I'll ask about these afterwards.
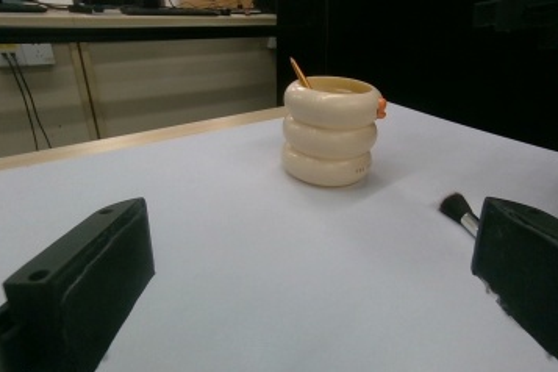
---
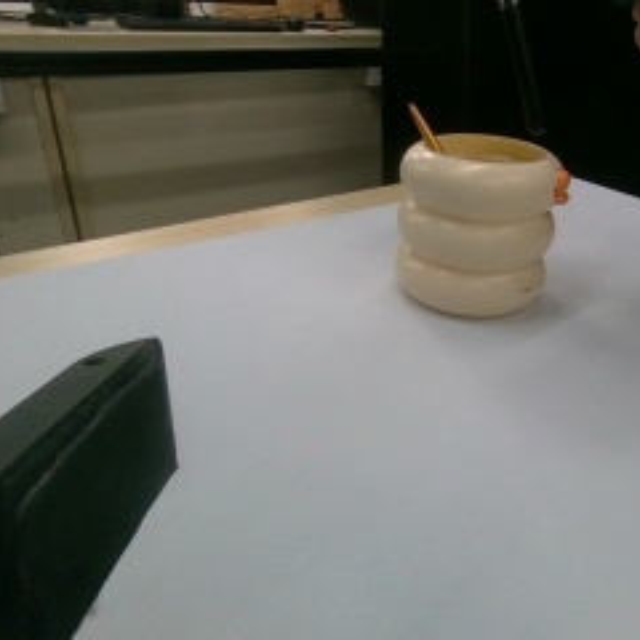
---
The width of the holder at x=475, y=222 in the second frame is 9.8 centimeters.
